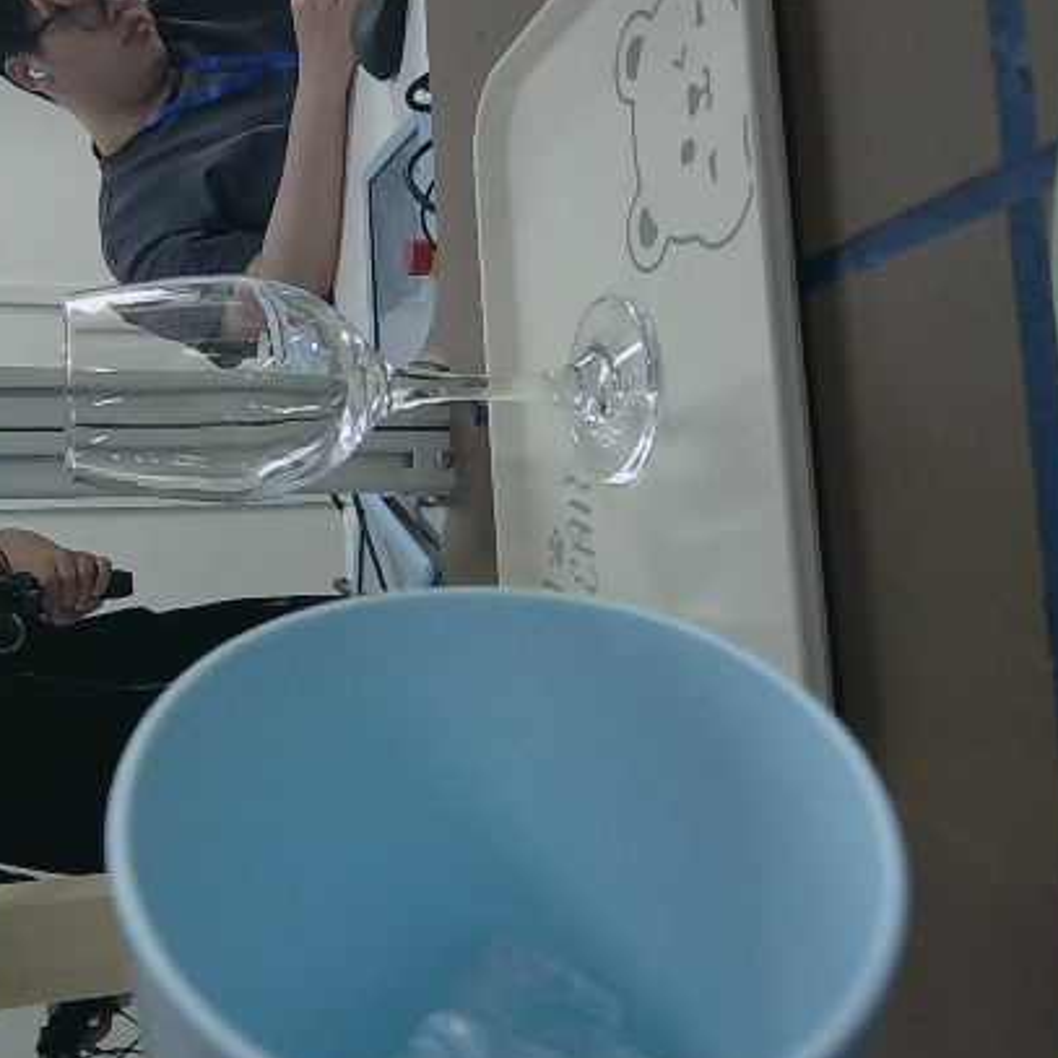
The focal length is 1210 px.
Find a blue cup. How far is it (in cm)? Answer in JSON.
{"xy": [500, 817], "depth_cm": 17.8}
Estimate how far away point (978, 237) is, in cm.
27.2
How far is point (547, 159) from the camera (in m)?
0.50
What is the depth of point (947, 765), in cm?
28.4
